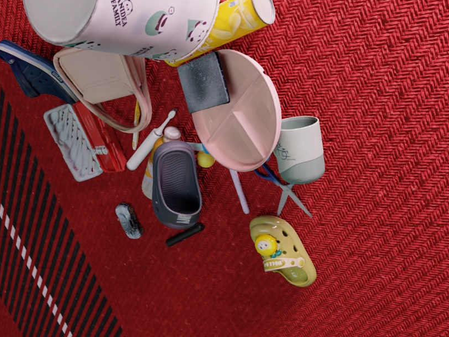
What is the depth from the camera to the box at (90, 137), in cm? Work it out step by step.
Edge pixels: (65, 104), (101, 173)
True size parallel to the image plane: about 19.1 cm
Size in pixels = sqrt((101 - 65)^2 + (173 - 104)^2) = 78 px
Focal length: about 510 px
Depth = focal length * true size / size in pixels = 510 * 19.1 / 78 = 124.9 cm
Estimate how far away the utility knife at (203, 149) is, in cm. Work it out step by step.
Edge pixels: (190, 145), (270, 159)
True size parallel to the image plane: about 16.2 cm
Size in pixels = sqrt((270 - 190)^2 + (159 - 145)^2) = 81 px
Depth = focal length * true size / size in pixels = 510 * 16.2 / 81 = 102.0 cm
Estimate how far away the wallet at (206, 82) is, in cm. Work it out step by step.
Edge pixels: (195, 58), (209, 108)
True size parallel to the image plane: about 9.7 cm
Size in pixels = sqrt((209 - 195)^2 + (108 - 58)^2) = 52 px
Depth = focal length * true size / size in pixels = 510 * 9.7 / 52 = 95.1 cm
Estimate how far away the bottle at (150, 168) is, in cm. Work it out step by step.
Edge pixels: (175, 127), (143, 193)
True size parallel to the image plane: about 16.4 cm
Size in pixels = sqrt((175 - 143)^2 + (193 - 127)^2) = 73 px
Depth = focal length * true size / size in pixels = 510 * 16.4 / 73 = 114.6 cm
